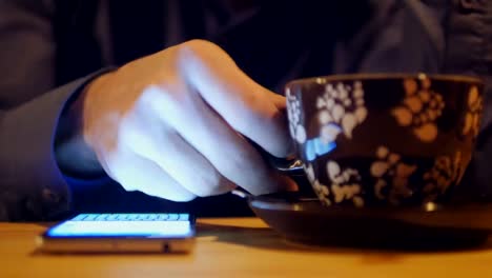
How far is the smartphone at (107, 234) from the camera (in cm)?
36.2
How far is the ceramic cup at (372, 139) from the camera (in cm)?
36.8
